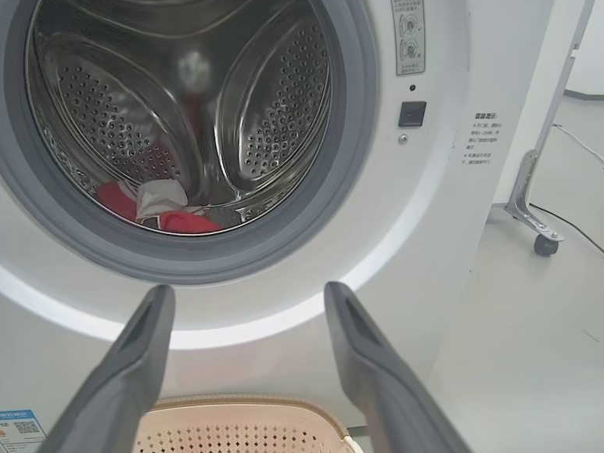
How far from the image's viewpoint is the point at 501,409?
61.4cm

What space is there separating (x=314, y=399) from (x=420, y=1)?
0.42 metres

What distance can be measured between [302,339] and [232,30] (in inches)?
17.96

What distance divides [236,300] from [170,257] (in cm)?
8.2

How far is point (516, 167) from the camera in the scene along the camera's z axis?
1083mm

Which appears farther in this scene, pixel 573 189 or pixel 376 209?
pixel 573 189

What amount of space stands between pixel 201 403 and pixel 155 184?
0.35 m

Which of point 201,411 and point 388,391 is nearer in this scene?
point 388,391

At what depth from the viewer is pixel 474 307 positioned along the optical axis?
83.7 centimetres

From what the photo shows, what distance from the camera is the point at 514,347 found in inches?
29.26

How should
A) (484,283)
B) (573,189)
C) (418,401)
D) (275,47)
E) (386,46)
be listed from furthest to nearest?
(573,189) > (484,283) > (275,47) > (386,46) > (418,401)

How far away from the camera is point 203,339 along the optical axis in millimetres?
387

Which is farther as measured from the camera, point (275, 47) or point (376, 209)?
point (275, 47)

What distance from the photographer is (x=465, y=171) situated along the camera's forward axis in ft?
1.16

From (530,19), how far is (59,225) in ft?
1.32

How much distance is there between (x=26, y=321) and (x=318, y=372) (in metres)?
0.31

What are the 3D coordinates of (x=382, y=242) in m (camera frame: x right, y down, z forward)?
(0.077, 0.018, 0.385)

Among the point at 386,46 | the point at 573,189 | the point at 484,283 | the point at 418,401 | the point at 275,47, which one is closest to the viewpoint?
the point at 418,401

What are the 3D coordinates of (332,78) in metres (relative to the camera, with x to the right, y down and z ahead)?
(0.024, -0.118, 0.323)

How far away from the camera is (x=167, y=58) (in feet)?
1.90

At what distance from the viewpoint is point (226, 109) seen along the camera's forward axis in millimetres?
631

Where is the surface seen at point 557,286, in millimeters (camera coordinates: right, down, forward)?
(571, 139, 932)

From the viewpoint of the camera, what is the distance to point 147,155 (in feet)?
2.14
